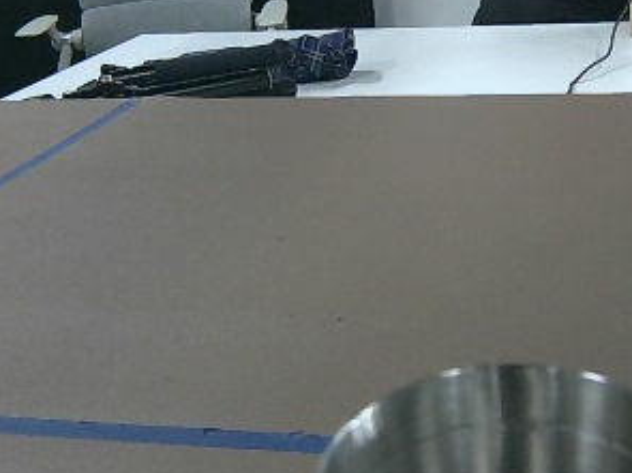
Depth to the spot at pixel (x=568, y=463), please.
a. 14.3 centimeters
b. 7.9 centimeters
a.
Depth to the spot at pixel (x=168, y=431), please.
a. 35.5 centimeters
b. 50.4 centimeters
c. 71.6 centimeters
a.
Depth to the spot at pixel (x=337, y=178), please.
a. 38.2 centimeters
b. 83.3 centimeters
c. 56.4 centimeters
c.
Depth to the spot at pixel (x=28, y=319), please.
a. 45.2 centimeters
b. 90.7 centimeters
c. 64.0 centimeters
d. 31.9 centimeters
a.
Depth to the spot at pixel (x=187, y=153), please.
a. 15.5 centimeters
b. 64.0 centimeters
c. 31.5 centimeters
b.
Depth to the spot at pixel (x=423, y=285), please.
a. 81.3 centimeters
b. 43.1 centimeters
b.
